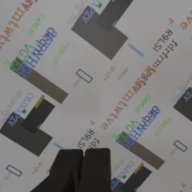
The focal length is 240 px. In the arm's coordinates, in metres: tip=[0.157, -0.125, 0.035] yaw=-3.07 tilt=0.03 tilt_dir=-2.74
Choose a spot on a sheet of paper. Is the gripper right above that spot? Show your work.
Sheet of paper: pixel (121, 94)
Where the gripper would land: (91, 129)
Offset right in the picture: about 0.019 m
Offset up in the picture: about 0.021 m
Picture right, in the arm's axes = (cos(yaw), sin(yaw)) = (cos(-3.07), sin(-3.07)) = (-0.997, -0.072)
Picture up, in the arm's axes = (-sin(yaw), cos(yaw)) = (0.072, -0.997)
Move = offset right * picture right + offset up * picture up = 0.019 * (-0.997, -0.072) + 0.021 * (0.072, -0.997) = (-0.017, -0.022) m
New position = tip + move = (0.157, -0.125) + (-0.017, -0.022) = (0.140, -0.147) m
Distance to move = sqrt((-0.017)^2 + (-0.022)^2) = 0.028 m
Lined up (within 0.02 m)? 0.028 >= 0.02, so no
